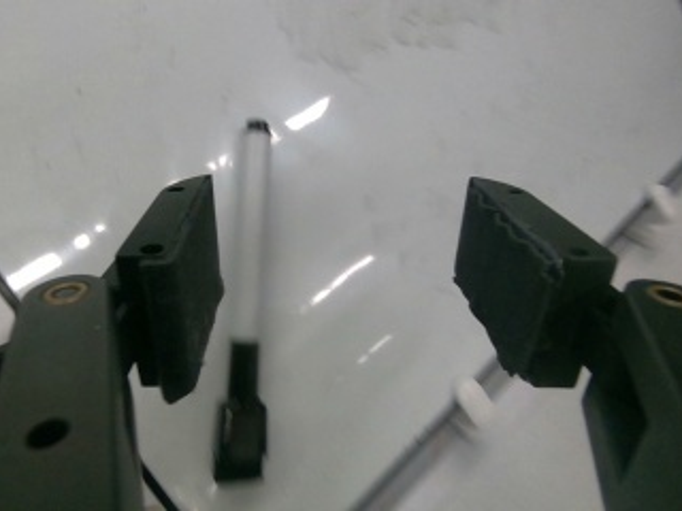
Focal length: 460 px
Compute the norm of the vector from the surface at (275, 267) to the marker at (248, 277). Measure in millimeters. A rough figure will do.
11 millimetres
What's the camera depth reading for the surface at (376, 429)?
A) 179 millimetres
B) 92 millimetres
A) 179 millimetres
does the surface at (265, 405) sit further than 80 millimetres away from the lens
A) Yes
B) No
A) Yes
Is the surface at (344, 171) or is the surface at (585, 154) the farther one from the camera?
A) the surface at (344, 171)
B) the surface at (585, 154)
B) the surface at (585, 154)
what depth is the marker at (248, 277) at
A) 1643 millimetres
B) 758 millimetres
C) 350 millimetres
D) 161 millimetres
D) 161 millimetres
From where the camera stands, is the surface at (275, 267) or the surface at (395, 43) closer?
A) the surface at (395, 43)
B) the surface at (275, 267)
B) the surface at (275, 267)
How far away from the viewer does the surface at (312, 109) sit?
A) 180 millimetres
B) 113 millimetres
C) 285 millimetres
D) 453 millimetres
A) 180 millimetres
Between the surface at (376, 429) and the surface at (344, 171), what's the distance?
A) 394 millimetres
B) 159 millimetres
C) 101 millimetres
D) 250 millimetres
C) 101 millimetres
